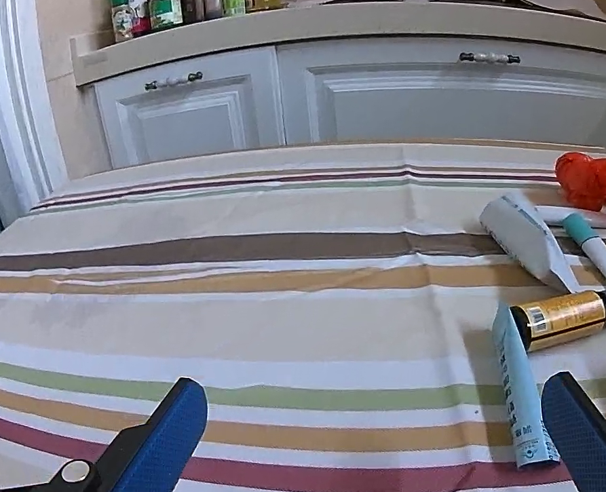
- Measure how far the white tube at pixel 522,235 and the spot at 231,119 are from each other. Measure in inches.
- 25.6 in
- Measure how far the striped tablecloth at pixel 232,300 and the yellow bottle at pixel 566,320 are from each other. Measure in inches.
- 7.3 in
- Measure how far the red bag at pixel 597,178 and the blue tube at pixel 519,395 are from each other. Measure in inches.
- 8.7 in
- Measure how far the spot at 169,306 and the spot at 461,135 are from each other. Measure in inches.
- 27.3 in
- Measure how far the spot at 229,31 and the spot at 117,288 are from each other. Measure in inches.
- 22.8 in
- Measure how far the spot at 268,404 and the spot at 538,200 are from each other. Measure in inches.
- 11.0 in
